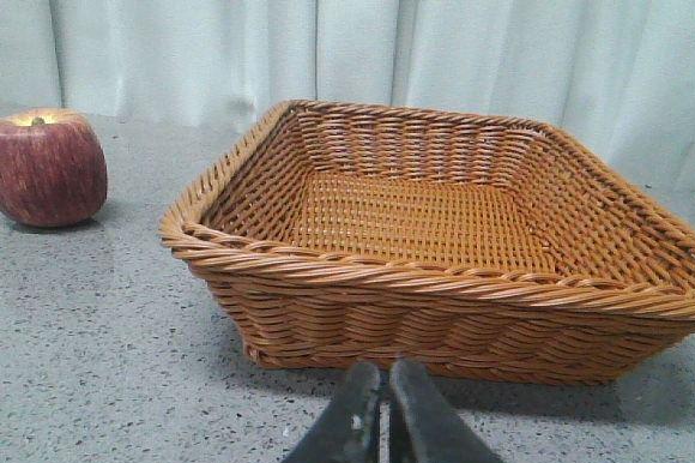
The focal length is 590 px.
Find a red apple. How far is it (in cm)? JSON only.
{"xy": [52, 168], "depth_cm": 34.3}
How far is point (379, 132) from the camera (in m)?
0.506
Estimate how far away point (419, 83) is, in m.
0.612
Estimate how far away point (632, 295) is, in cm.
21.5
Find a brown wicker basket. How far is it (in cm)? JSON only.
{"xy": [455, 295], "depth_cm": 21.4}
